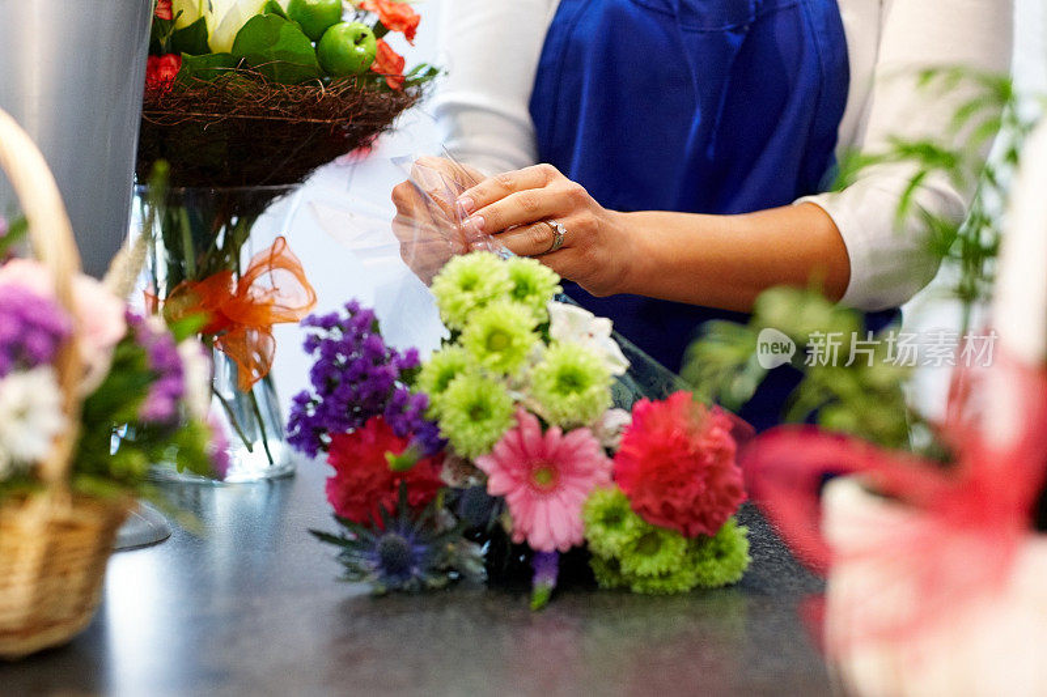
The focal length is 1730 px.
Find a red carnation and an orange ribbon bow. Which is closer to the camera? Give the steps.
Red carnation: at (679, 466), depth: about 97.9 cm
Orange ribbon bow: at (248, 307), depth: about 131.3 cm
Comparison: 97.9 < 131.3
Closer: red carnation
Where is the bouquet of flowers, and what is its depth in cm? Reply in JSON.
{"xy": [512, 447], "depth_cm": 98.9}
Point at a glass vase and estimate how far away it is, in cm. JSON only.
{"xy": [212, 279], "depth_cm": 131.0}
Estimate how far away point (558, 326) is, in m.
1.014
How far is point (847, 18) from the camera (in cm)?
153.3
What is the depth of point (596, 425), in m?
1.018
